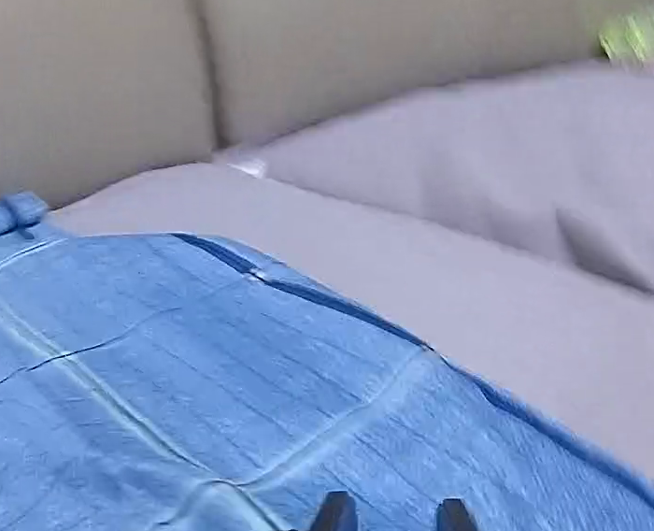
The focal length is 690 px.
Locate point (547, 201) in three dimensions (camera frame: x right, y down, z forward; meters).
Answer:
(0.145, -0.044, 0.447)

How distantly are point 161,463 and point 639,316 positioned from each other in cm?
22.9

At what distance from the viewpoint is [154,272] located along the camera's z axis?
0.328 metres

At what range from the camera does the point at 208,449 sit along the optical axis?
0.208 m

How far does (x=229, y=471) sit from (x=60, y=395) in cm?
8.1

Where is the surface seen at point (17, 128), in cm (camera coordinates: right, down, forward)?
(-24.7, -11.3, 51.2)

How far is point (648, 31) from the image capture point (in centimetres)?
105.5

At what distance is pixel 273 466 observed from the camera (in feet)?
0.660

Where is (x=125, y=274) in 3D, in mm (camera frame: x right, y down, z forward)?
(-96, 3, 325)

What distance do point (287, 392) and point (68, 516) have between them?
8.7 centimetres

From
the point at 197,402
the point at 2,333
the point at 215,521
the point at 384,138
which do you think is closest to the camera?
the point at 215,521

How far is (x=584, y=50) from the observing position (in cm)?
100.7

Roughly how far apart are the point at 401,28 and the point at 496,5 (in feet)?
0.632

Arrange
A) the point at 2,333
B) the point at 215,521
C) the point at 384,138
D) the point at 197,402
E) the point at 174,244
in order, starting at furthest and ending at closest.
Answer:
the point at 384,138 > the point at 174,244 > the point at 2,333 > the point at 197,402 > the point at 215,521

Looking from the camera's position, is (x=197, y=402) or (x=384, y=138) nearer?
(x=197, y=402)

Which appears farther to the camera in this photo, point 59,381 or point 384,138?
point 384,138

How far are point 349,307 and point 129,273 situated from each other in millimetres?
113

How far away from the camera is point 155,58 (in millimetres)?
597

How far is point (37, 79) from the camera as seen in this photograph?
1.709ft

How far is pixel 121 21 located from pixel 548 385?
48.9 cm

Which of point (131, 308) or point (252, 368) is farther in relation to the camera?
point (131, 308)

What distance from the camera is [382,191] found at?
52.7cm

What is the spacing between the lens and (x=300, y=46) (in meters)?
0.695
